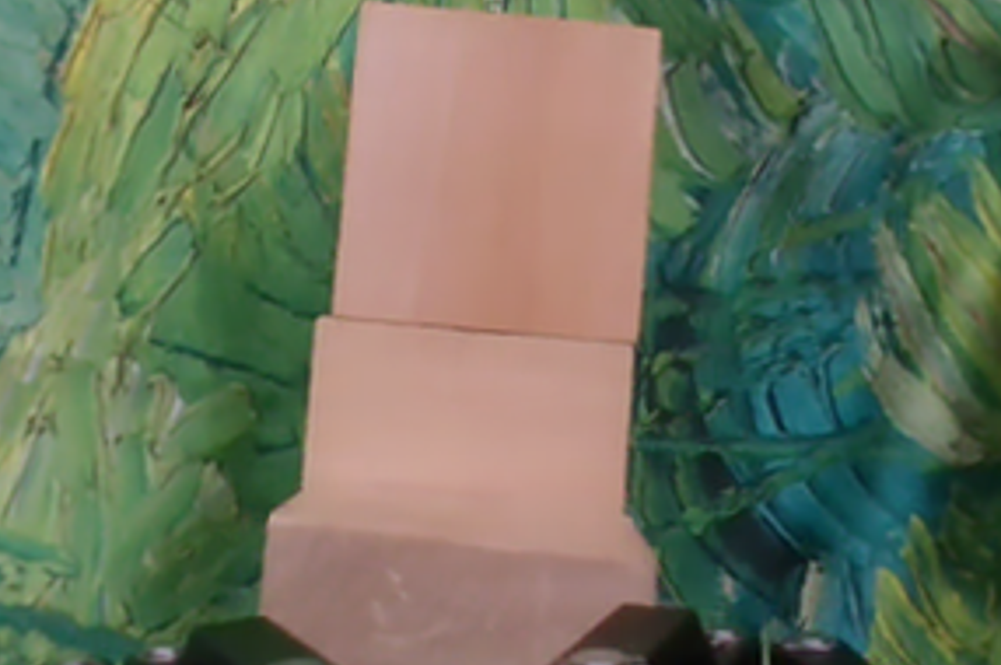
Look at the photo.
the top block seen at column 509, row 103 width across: 5.7 centimeters.
